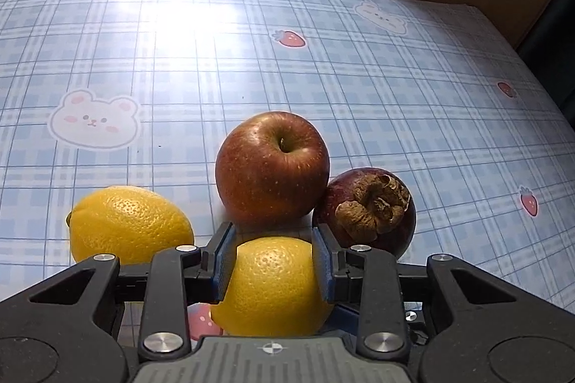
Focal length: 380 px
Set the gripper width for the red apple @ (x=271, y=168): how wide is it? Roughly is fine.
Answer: 6 centimeters.
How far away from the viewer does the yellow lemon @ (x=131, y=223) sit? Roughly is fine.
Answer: 15 centimeters.
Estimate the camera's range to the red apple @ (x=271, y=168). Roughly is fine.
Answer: 18 centimeters.
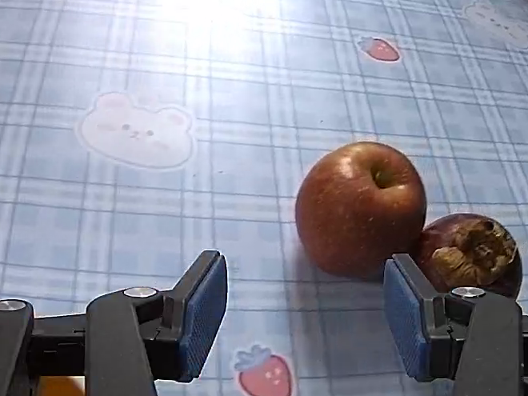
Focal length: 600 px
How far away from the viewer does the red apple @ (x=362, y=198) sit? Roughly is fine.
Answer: 26 centimeters.
